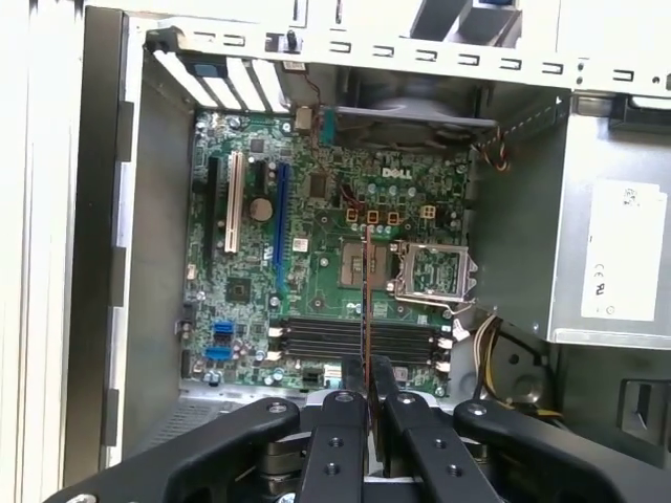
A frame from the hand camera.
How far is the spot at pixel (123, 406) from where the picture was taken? 22.3 centimeters
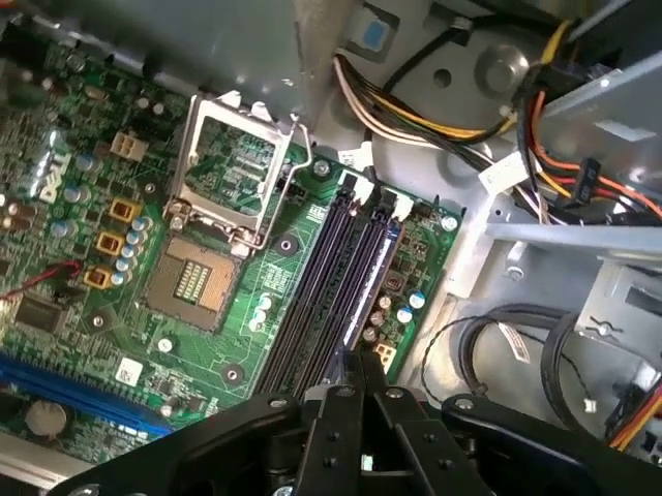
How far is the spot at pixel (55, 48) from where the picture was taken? 19.7 centimeters
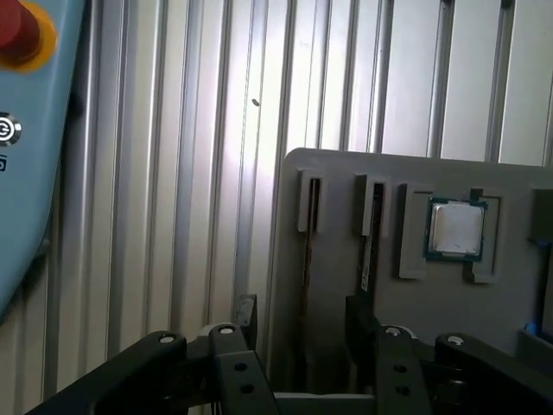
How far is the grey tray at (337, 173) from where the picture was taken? 21.0 centimeters
